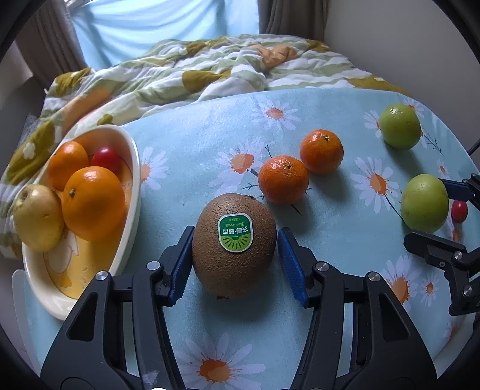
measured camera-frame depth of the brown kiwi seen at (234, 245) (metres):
0.09
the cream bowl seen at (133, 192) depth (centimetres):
11
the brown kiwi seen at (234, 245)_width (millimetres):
46
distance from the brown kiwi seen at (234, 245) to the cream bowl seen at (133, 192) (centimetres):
8
